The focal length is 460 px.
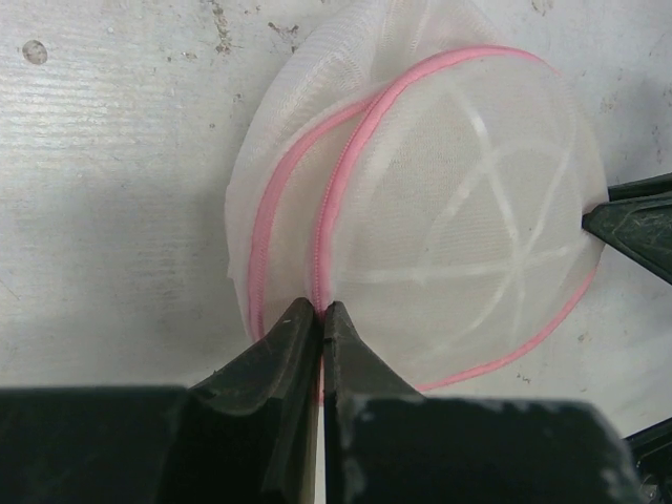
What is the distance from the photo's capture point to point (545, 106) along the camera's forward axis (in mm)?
170

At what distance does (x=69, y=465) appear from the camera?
1.18 inches

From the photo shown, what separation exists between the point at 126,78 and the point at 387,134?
9.2 centimetres

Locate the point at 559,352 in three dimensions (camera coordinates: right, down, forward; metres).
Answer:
(0.150, 0.067, 0.302)

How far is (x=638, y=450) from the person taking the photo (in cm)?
37.4

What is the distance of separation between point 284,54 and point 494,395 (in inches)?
8.87

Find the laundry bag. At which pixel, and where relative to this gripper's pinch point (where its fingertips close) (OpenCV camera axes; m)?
(461, 210), offset (0.049, -0.033, 0.010)

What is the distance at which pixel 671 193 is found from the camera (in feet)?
0.649

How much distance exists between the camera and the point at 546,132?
172 millimetres

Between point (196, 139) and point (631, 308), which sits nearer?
point (196, 139)

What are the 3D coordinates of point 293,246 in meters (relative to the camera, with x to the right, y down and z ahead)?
(-0.013, -0.002, 0.143)

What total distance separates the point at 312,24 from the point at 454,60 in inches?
2.66

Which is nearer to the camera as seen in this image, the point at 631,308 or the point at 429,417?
the point at 429,417

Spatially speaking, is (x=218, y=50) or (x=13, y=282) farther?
(x=218, y=50)

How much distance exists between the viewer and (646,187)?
0.220 metres

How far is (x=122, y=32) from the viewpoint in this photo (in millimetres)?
153

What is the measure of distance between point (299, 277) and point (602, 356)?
28.3cm

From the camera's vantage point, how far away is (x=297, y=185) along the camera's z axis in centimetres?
14.0
